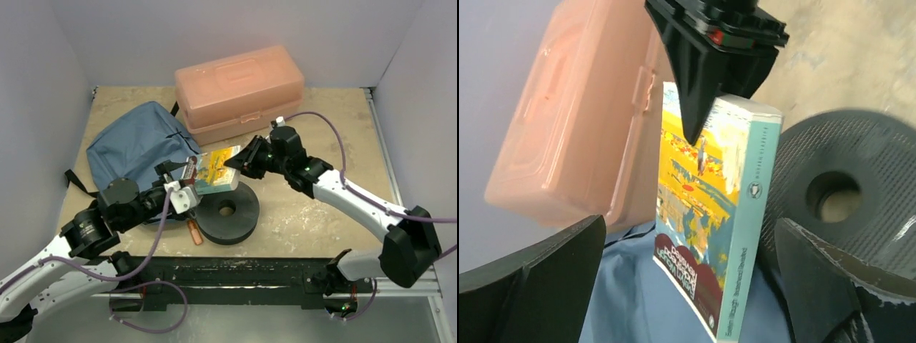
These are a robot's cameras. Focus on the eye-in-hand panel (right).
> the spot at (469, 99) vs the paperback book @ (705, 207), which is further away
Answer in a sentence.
It would be the spot at (469, 99).
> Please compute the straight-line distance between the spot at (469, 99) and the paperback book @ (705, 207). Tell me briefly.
roughly 21 inches
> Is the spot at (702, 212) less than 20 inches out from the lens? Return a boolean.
true
